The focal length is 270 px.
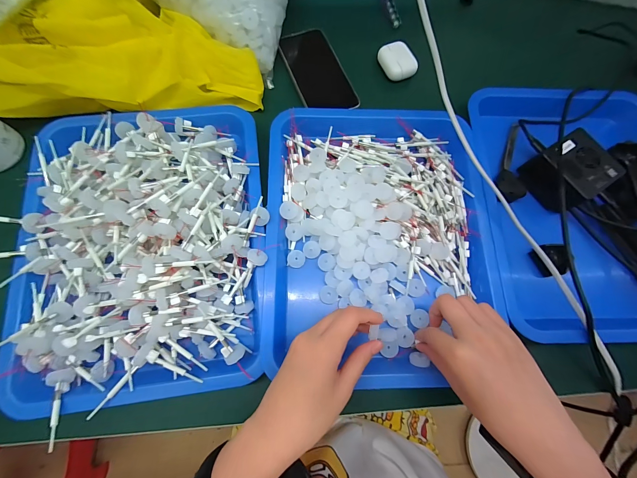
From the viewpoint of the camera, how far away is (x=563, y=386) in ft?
1.10

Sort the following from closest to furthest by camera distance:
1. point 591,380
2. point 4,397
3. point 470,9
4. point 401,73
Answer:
point 4,397 → point 591,380 → point 401,73 → point 470,9

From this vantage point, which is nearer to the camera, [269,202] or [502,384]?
[502,384]

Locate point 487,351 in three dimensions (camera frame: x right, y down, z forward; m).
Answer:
(0.137, 0.091, 0.219)

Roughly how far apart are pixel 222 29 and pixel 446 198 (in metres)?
0.36

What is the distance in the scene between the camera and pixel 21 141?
1.164ft

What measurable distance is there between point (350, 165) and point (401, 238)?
0.11 meters

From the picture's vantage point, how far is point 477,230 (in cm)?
32.0

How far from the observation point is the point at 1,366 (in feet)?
0.85

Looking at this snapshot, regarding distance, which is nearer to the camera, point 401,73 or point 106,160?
point 106,160

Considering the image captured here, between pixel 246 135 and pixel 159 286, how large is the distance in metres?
0.20

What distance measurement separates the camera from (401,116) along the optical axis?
1.159 feet

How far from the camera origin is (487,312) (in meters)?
0.25

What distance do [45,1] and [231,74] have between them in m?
0.20

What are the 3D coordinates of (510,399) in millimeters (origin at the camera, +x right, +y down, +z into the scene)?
(144, 120, 204)

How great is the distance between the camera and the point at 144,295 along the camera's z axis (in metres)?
0.27

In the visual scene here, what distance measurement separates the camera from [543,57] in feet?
1.38

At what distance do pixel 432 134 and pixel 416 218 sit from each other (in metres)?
0.13

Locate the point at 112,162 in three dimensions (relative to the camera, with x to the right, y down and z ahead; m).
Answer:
(-0.232, -0.086, 0.305)

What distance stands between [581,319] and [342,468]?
1.071 feet

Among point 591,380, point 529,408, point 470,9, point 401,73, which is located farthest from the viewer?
point 470,9

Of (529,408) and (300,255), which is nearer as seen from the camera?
(529,408)

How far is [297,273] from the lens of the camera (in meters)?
0.32
